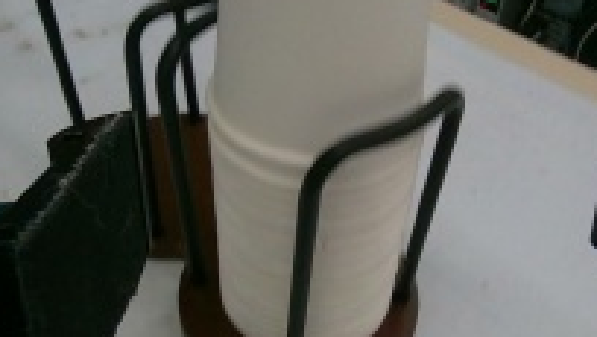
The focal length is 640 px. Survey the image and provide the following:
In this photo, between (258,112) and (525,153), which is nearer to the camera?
(258,112)

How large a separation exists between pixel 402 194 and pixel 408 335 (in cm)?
7.6

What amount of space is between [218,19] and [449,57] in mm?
302

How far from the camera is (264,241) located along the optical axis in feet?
0.719

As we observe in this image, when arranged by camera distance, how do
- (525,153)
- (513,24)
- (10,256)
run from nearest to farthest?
1. (10,256)
2. (525,153)
3. (513,24)

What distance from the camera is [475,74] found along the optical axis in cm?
45.1

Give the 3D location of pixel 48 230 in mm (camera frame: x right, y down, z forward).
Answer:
(-29, 7, 76)

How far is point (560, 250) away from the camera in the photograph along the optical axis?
0.322 m

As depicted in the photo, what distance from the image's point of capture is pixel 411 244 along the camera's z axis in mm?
260

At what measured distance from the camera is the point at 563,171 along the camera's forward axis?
0.372 metres

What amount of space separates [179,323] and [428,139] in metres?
0.192

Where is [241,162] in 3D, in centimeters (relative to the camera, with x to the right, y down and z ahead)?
(-1.8, -0.2, 20.6)

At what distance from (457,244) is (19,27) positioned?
0.358m

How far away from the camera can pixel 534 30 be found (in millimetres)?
1643

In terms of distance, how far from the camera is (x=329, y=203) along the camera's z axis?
8.16 inches

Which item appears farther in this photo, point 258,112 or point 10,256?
point 258,112

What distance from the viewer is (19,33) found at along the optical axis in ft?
1.550

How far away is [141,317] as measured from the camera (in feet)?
0.933

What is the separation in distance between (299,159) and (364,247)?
1.98 inches

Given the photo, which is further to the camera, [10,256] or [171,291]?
[171,291]

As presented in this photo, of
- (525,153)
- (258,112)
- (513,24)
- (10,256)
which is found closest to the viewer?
(10,256)

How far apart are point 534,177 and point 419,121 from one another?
0.679 ft

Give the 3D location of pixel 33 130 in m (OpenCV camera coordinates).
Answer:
(-0.157, -0.023, 0.385)
